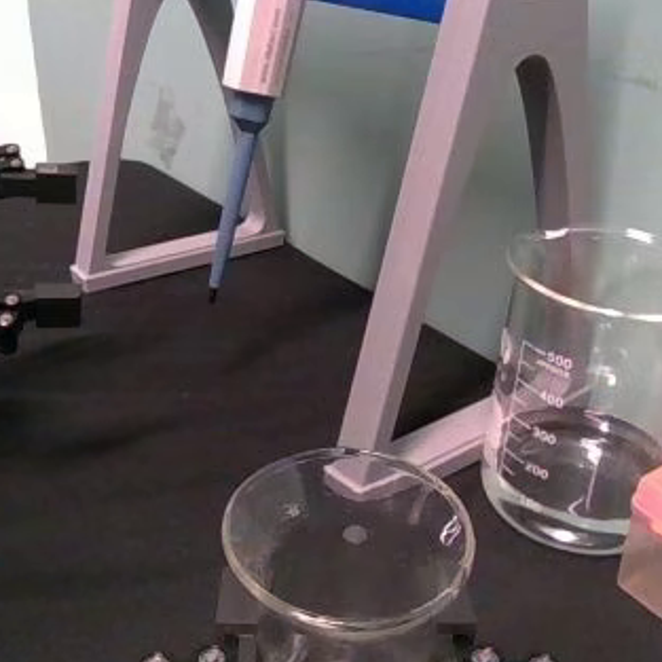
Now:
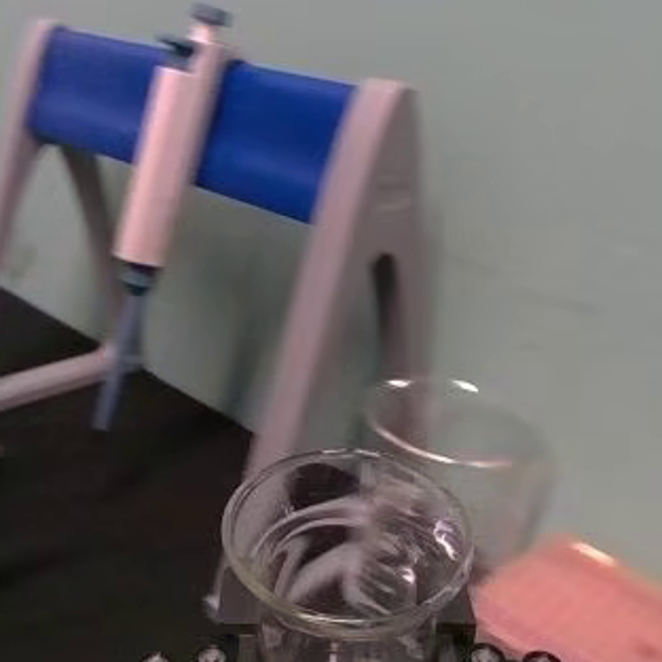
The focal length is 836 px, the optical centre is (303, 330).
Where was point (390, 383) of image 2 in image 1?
[547, 234]
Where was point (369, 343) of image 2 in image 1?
[525, 191]
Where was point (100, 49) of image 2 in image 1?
out of view
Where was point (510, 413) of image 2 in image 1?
out of view
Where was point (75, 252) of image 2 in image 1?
[218, 122]
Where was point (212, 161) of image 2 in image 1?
out of view
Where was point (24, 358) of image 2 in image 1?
[165, 232]
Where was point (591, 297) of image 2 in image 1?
out of view
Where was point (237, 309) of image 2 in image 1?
[382, 169]
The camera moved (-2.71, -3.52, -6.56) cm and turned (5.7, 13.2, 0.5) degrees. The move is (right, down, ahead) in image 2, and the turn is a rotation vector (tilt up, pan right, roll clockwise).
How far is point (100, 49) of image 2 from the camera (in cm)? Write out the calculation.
In image 1: out of view, so can't triangulate
Depth by eye ≈ 50.2 cm
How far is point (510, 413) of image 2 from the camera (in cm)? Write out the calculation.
In image 1: out of view, so can't triangulate
Depth by eye ≈ 44.1 cm
